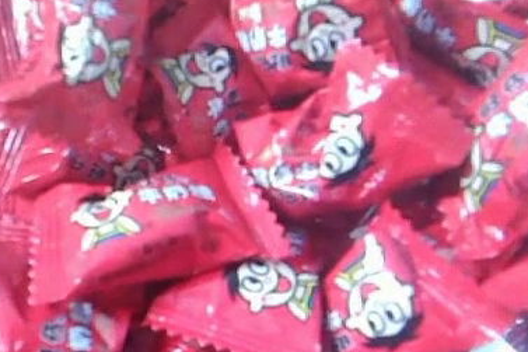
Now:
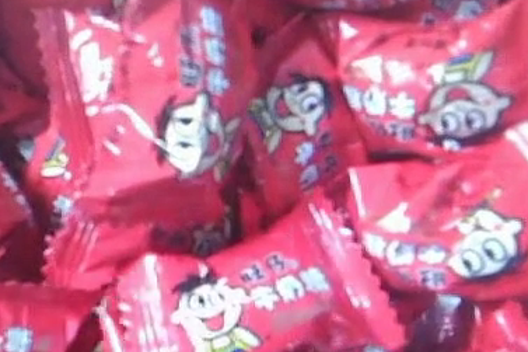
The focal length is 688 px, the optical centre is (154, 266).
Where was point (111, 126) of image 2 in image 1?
[28, 61]
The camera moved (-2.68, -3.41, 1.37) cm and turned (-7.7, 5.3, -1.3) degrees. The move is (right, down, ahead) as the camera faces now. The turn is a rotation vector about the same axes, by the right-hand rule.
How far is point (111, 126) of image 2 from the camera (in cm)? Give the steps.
In image 1: (28, 61)
Lens distortion: small
Without the rotation = (28, 61) rotated by (7.7, -5.3, 1.3) degrees = (-42, -54)
Disparity in y = -54 - 126 = -180 px
Pixels from centre = -54 - 266 = -320 px
Depth = (focal length · move down - pixels from centre · move ahead) / disparity = (688 · (-3.41) - (-320) · 1.37) / (-180) = (-2346.08 - (-438.4)) / (-180) = -1907.68 / (-180) = 10.6 cm
